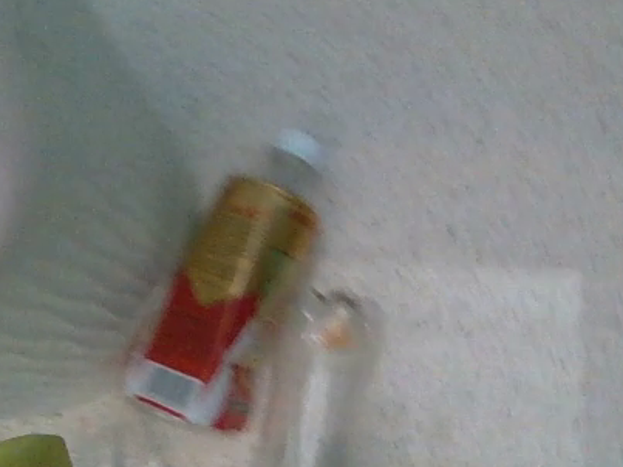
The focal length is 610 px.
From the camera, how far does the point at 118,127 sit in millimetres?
272

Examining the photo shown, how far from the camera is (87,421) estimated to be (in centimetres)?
38.4

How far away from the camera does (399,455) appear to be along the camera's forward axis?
355mm

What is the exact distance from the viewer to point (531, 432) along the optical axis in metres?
0.35

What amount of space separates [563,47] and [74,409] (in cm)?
40.9

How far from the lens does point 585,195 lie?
1.271 feet

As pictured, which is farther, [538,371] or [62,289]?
[538,371]

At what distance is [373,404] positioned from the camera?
1.200 feet

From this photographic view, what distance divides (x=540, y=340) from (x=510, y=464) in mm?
76

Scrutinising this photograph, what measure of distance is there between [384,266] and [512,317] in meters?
0.09

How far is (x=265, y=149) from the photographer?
1.393 feet

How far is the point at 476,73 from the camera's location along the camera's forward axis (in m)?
0.42

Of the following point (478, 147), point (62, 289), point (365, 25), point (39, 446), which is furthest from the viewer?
point (365, 25)

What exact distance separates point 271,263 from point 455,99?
0.604 ft

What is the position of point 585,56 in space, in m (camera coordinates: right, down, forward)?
(0.195, -0.126, 0.417)

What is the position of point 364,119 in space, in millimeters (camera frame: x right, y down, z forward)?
(37, -79, 422)

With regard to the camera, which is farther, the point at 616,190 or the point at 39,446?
the point at 616,190

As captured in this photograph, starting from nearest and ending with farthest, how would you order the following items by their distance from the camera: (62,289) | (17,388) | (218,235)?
(62,289)
(17,388)
(218,235)

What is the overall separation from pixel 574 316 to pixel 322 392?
0.16m

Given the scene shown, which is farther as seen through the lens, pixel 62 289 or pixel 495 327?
pixel 495 327

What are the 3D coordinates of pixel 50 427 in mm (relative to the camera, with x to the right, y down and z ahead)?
(-161, 120, 385)

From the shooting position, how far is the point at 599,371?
35.4 cm
